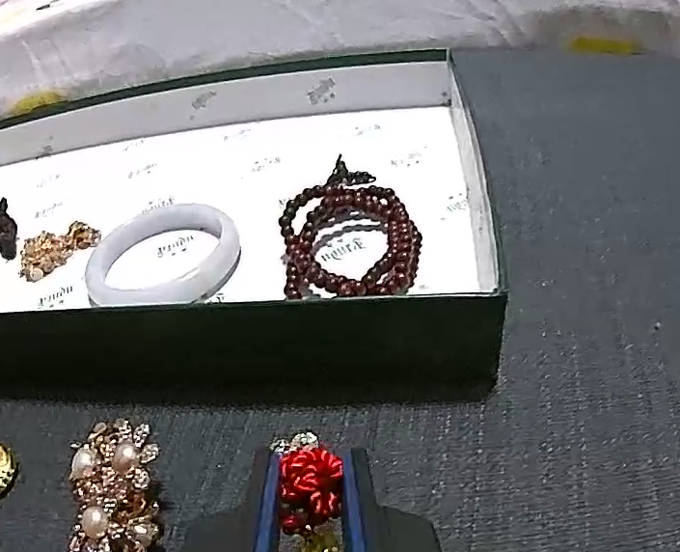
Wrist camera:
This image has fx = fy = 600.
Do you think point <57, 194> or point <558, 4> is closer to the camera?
Point <57, 194>
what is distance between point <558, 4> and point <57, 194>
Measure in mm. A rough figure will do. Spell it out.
Four hundred thirty-nine millimetres
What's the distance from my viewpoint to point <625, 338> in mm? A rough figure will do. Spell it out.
One hundred eighty-seven millimetres
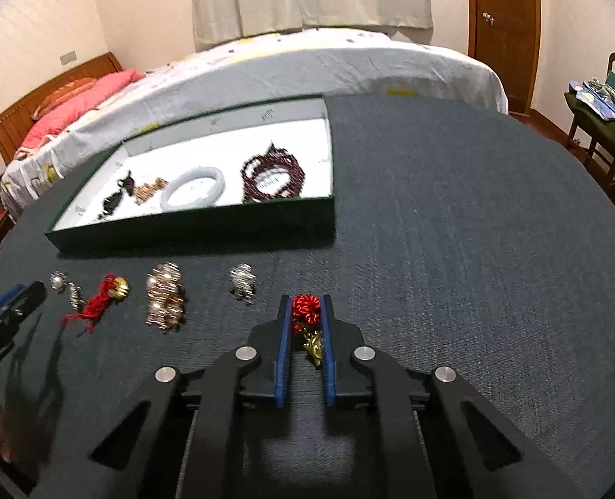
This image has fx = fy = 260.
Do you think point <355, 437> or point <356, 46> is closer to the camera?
Point <355, 437>
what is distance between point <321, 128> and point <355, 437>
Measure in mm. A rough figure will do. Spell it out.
Two hundred ninety-four millimetres
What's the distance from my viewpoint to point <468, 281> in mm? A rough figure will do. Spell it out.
One hundred thirty-nine millimetres
